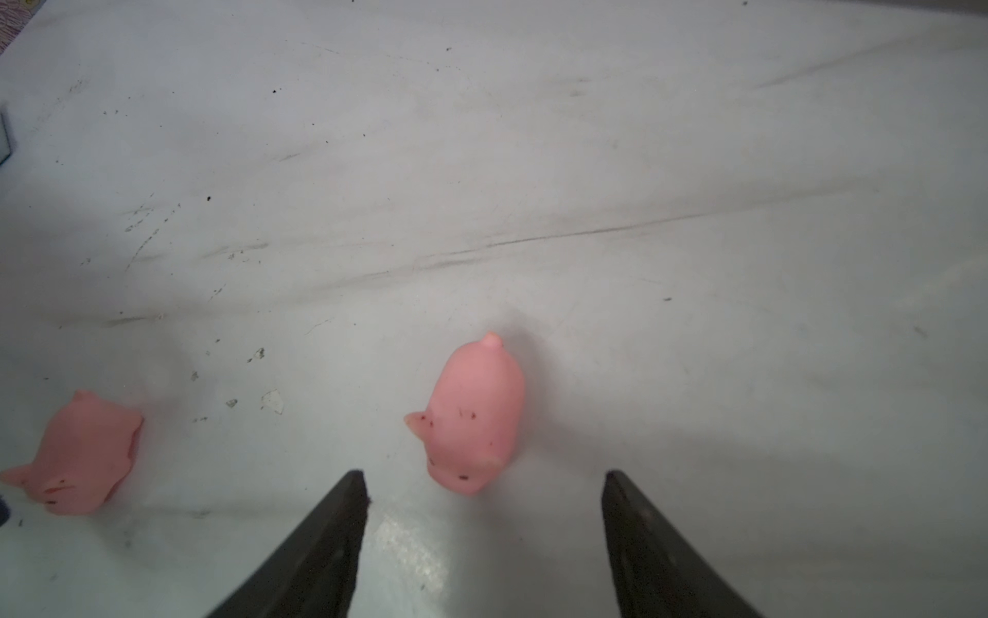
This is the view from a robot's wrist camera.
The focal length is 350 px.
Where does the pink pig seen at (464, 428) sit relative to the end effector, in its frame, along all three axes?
0.006 m left, 0.008 m up, 0.014 m forward
